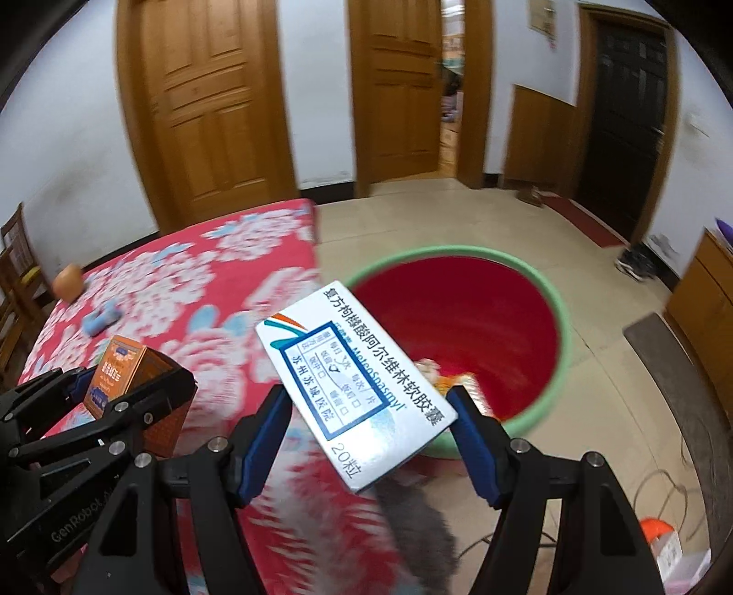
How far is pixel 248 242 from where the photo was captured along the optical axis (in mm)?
328

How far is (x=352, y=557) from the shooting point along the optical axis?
108 millimetres

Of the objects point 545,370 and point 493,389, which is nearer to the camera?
point 545,370

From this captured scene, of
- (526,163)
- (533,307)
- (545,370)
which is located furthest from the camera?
(526,163)

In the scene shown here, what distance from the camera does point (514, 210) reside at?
5.235 ft

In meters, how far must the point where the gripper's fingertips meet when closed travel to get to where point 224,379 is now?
0.125

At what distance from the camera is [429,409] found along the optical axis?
0.325 feet

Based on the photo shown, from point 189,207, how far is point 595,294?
8.081ft

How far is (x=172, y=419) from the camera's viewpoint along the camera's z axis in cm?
11.0

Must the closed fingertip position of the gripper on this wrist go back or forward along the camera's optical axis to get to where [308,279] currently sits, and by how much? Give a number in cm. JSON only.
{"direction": "forward", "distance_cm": 13.7}

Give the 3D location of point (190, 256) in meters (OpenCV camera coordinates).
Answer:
(-0.238, -0.084, 0.319)

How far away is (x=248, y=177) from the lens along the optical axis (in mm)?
1559

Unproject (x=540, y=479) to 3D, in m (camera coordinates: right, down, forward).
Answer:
(0.047, 0.044, 0.056)

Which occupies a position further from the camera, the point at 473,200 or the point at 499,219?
the point at 473,200

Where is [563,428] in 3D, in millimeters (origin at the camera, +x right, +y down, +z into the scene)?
(573, 323, 630)

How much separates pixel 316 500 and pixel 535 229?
178.4 cm

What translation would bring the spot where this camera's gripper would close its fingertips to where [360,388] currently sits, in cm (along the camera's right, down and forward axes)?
(-0.4, -0.9, -2.4)

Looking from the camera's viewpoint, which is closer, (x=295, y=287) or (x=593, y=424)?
(x=295, y=287)

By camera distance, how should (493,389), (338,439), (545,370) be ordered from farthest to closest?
(493,389)
(545,370)
(338,439)

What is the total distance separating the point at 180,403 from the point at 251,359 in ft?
0.314

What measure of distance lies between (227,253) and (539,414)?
36.8cm

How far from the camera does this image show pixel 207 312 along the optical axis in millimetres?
241

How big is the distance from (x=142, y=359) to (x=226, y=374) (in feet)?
0.324

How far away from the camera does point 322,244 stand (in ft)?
4.348

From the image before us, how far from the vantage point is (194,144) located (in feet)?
4.147

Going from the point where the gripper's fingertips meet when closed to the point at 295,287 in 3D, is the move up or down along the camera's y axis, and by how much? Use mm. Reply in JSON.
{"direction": "up", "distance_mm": 66}

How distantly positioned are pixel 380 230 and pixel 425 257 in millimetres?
1127
